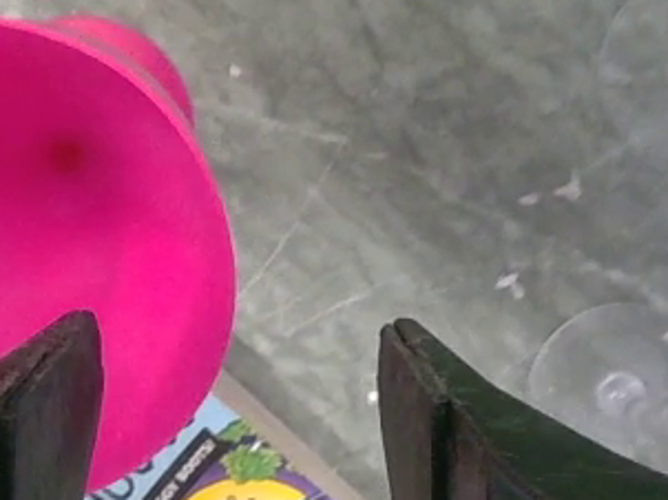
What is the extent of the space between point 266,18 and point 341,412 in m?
0.150

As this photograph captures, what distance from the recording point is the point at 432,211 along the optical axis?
1.051 ft

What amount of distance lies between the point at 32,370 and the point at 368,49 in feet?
0.705

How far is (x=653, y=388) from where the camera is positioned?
35.9cm

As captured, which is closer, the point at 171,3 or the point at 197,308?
the point at 197,308

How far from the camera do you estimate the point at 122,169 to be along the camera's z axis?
0.228m

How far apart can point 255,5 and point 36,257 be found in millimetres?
120

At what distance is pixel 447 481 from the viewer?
95 millimetres

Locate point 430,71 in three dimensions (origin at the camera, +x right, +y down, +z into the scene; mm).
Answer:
(33, -62, 305)

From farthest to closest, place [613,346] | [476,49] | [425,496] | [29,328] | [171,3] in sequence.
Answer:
[613,346] > [476,49] > [171,3] > [29,328] > [425,496]

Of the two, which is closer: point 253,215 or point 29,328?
point 29,328

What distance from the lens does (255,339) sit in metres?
0.322

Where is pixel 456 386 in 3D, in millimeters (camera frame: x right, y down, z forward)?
(15, 17, 109)

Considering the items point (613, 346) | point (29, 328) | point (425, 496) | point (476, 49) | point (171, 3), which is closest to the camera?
point (425, 496)

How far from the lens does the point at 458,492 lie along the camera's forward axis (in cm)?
9.0

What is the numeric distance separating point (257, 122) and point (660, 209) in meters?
0.156

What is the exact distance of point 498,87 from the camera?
0.312 metres

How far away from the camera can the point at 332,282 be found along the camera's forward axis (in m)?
0.321

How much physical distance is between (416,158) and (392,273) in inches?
1.71

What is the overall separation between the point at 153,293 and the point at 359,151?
0.131 m

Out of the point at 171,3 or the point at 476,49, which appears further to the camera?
the point at 476,49

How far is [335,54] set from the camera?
11.72 inches

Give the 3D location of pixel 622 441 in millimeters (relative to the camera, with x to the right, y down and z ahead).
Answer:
(117, 77, 363)
